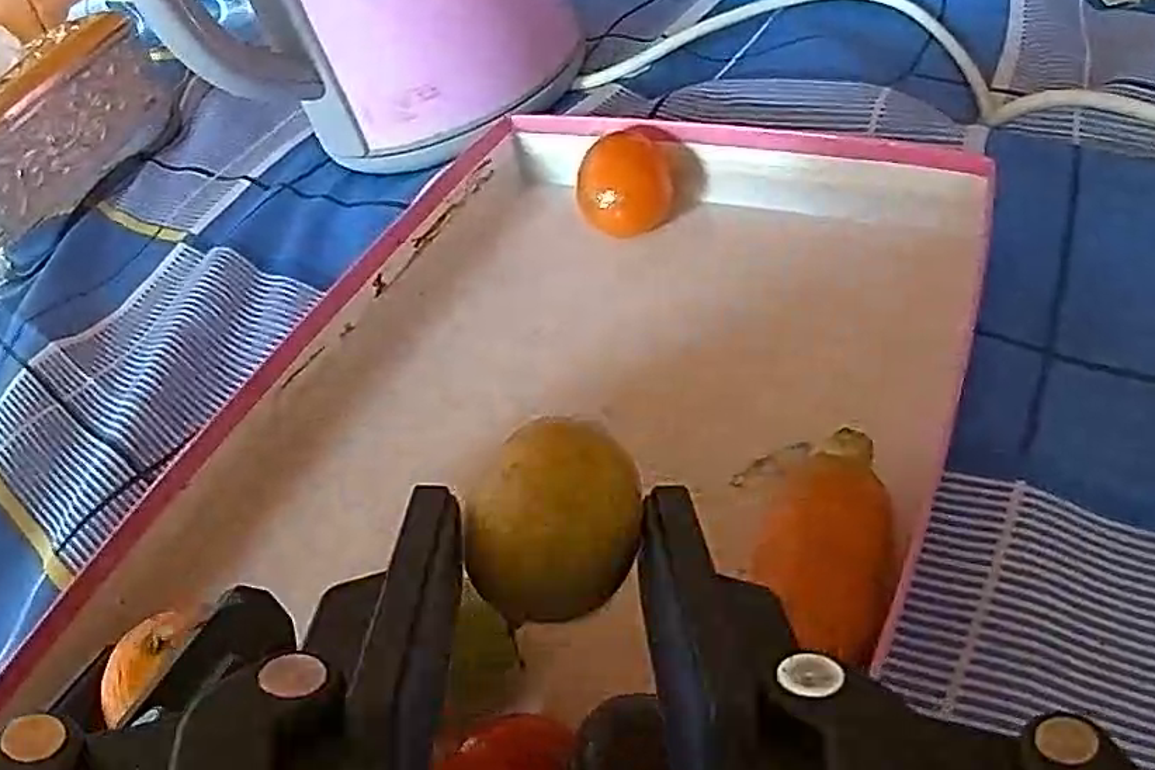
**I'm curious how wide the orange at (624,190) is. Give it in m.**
Width-wise, the orange at (624,190) comes in at 0.033 m.

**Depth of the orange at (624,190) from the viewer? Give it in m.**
The distance from the camera to the orange at (624,190) is 0.294 m.

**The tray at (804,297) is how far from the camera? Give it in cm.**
The distance from the camera to the tray at (804,297) is 26.0 cm.

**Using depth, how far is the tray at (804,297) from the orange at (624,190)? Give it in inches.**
The direct distance between the tray at (804,297) and the orange at (624,190) works out to 2.9 in.

